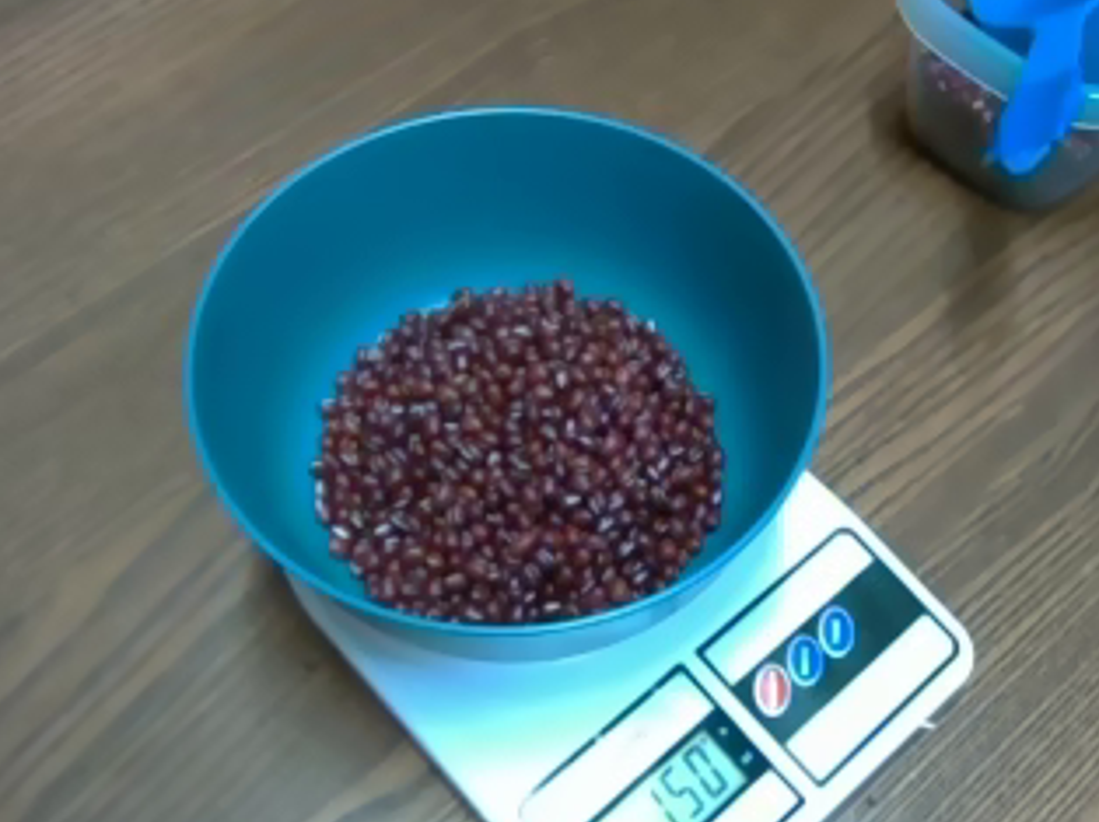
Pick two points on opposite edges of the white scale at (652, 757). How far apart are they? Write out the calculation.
Real size ~ 15.0 cm
Edges: (465, 796), (821, 485)
Size in the image = sqrt((821 - 465)**2 + (796 - 485)**2) = 473 px
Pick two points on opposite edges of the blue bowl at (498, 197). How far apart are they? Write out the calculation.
Real size ~ 16.3 cm
Edges: (305, 170), (708, 573)
Size in the image = sqrt((708 - 305)**2 + (573 - 170)**2) = 570 px
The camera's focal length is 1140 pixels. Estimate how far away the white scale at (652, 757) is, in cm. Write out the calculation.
Distance = focal length * real size / size in the image = 1140 * 15.0 / 473 = 36.2 cm
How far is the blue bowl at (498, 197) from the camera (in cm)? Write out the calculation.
Distance = focal length * real size / size in the image = 1140 * 16.3 / 570 = 32.6 cm
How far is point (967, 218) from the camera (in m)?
0.464
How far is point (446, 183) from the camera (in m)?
0.345
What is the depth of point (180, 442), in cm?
39.6
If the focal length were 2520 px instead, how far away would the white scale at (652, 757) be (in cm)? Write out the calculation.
Distance = focal length * real size / size in the image = 2520 * 15.0 / 473 = 79.9 cm
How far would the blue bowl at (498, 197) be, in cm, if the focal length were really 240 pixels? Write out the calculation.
Distance = focal length * real size / size in the image = 240 * 16.3 / 570 = 6.9 cm
